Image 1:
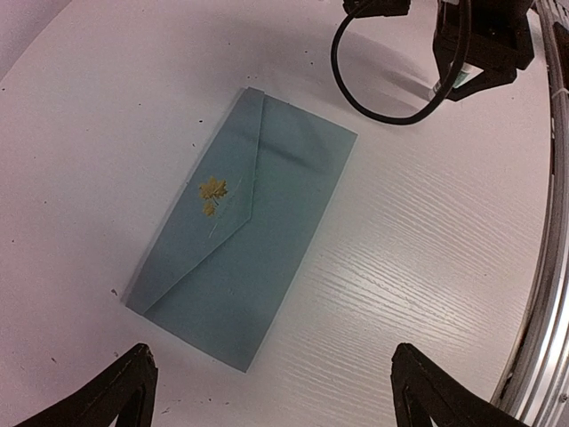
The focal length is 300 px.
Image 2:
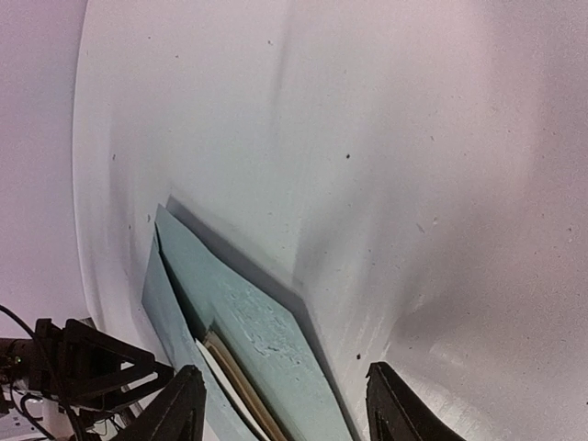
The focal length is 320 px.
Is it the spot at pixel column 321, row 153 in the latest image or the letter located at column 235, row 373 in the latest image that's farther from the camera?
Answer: The letter located at column 235, row 373 in the latest image.
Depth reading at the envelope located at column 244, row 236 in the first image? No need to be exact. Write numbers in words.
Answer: Twenty-three centimetres.
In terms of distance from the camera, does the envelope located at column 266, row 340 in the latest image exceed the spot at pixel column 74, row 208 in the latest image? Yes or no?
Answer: No.
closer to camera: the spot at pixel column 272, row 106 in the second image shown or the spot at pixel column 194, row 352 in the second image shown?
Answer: The spot at pixel column 272, row 106 in the second image shown.
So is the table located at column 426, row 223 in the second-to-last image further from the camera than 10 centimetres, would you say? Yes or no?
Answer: Yes.
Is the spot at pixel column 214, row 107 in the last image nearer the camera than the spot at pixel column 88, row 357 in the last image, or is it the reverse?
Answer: The spot at pixel column 214, row 107 in the last image.
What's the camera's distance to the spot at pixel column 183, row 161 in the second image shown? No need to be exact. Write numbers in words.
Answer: Eighteen centimetres.
